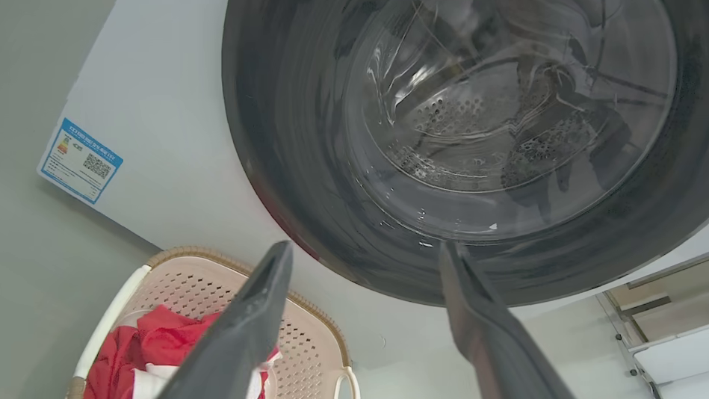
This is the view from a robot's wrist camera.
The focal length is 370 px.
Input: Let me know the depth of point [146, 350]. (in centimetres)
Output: about 39.4 centimetres
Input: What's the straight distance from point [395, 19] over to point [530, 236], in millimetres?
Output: about 286 millimetres
